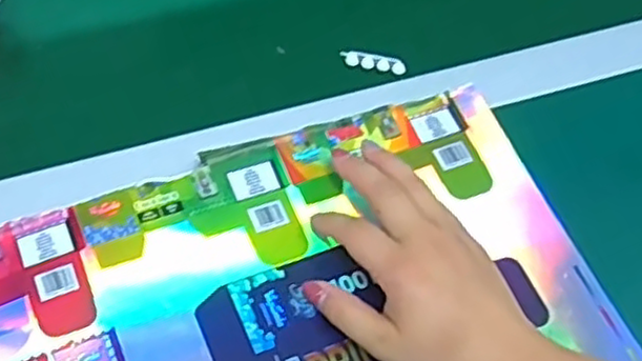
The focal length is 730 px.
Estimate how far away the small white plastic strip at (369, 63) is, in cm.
53.4
